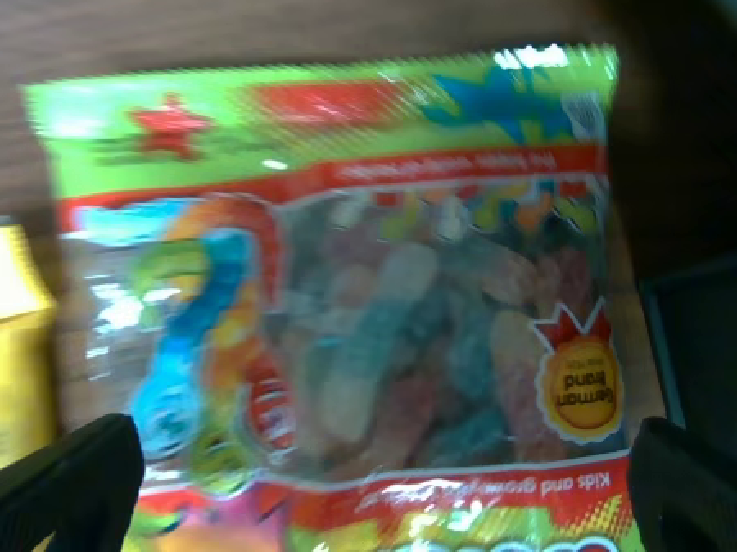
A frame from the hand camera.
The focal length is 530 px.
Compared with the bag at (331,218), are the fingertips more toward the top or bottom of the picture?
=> The fingertips are closer to the bottom edge than the bag at (331,218).
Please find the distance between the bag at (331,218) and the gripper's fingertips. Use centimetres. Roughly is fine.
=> I'd put it at 7 cm.
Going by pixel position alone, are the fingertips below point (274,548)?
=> No.
